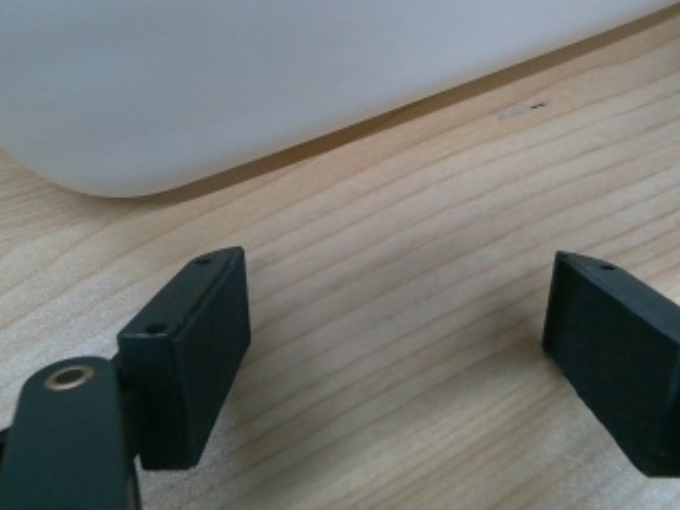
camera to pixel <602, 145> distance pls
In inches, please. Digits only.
5
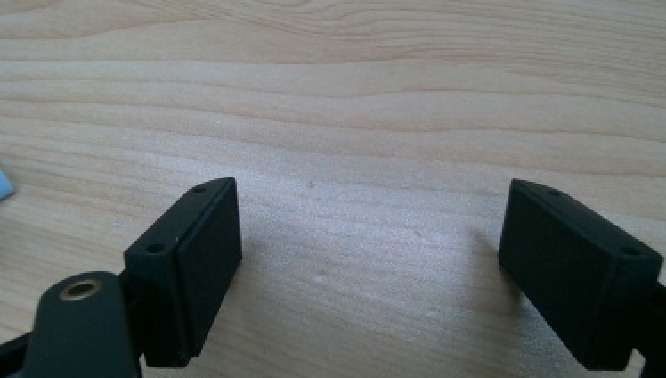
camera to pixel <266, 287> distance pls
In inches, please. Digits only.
4
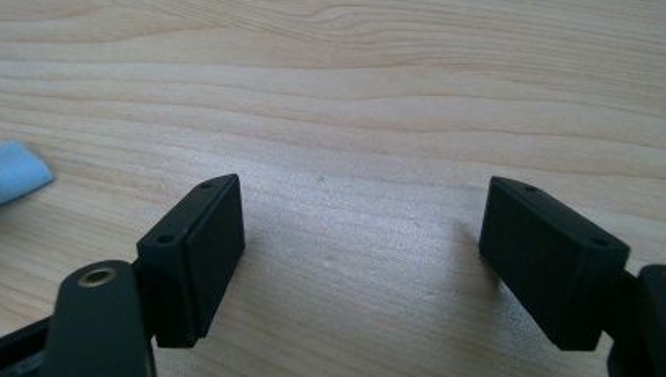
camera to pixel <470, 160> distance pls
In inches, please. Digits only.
5
